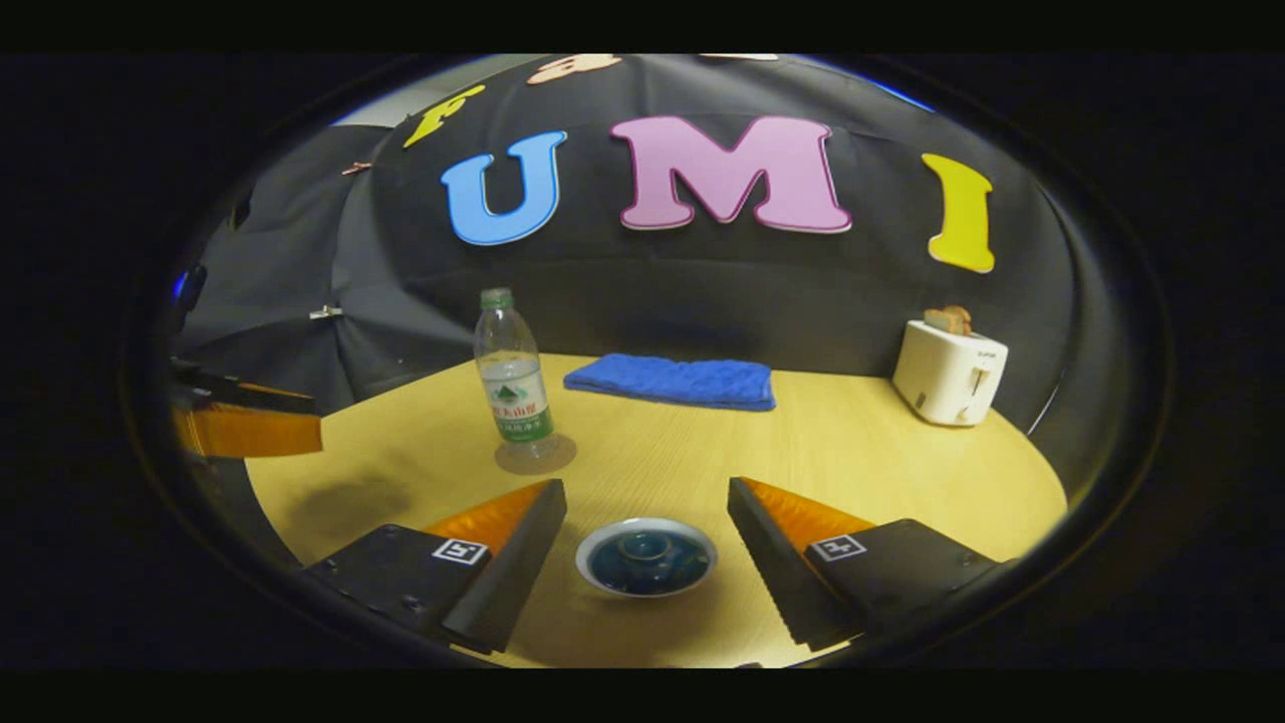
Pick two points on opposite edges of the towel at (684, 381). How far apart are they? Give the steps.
Actual size ~ 34.5 cm
Opposite edges: (570, 373), (770, 387)
Size in pixels = sqrt((770 - 570)**2 + (387 - 373)**2) = 200 px
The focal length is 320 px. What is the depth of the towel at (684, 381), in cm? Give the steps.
Distance = focal length * actual size / size in pixels = 320 * 34.5 / 200 = 55.2 cm
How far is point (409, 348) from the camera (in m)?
0.72
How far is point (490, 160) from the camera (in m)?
0.49
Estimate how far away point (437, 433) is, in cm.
38.0
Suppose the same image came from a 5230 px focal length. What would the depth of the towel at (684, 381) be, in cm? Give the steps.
Distance = focal length * actual size / size in pixels = 5230 * 34.5 / 200 = 902.2 cm
